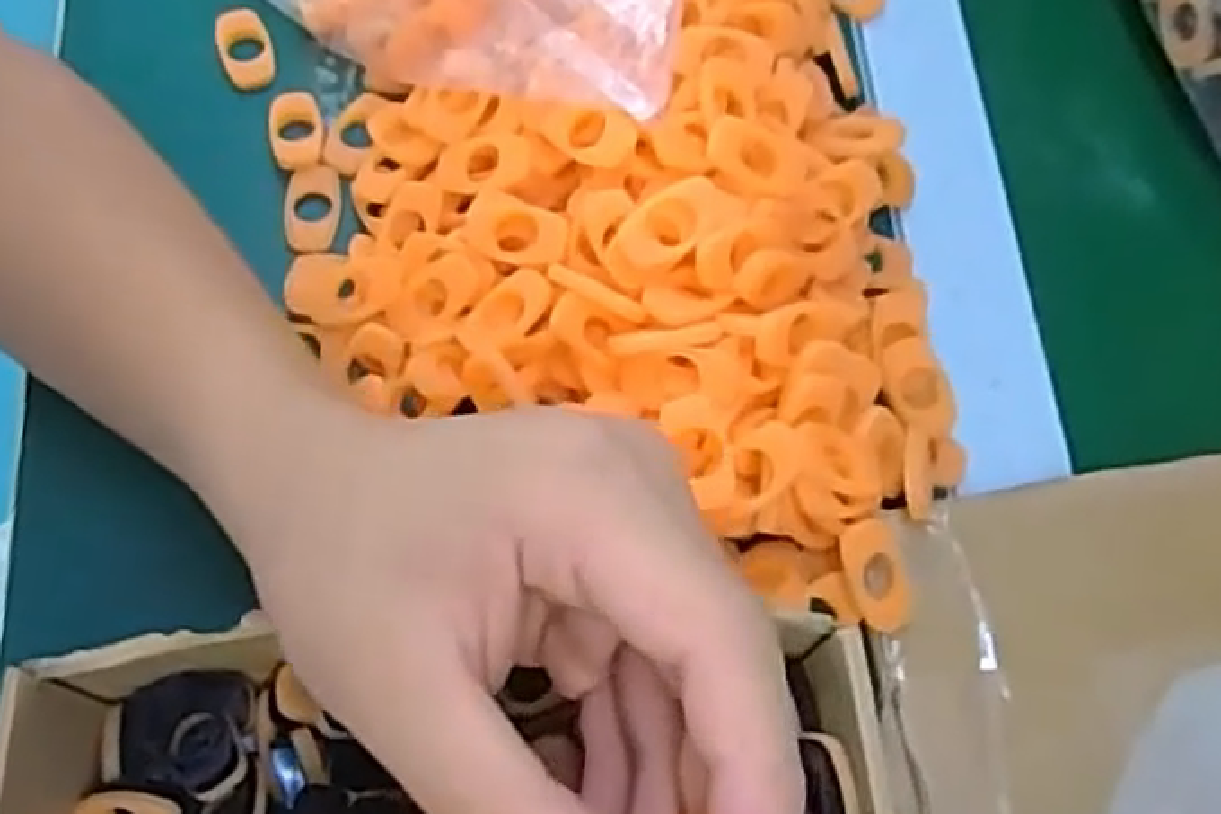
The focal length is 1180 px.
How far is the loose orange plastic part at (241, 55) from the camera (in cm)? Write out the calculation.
Endpoints: (235, 8), (254, 92)
True size: about 3.2 cm
Apparent size = sqrt((254 - 235)^2 + (92 - 8)^2) = 86 px
Depth = focal length * true size / apparent size = 1180 * 3.2 / 86 = 43.9 cm
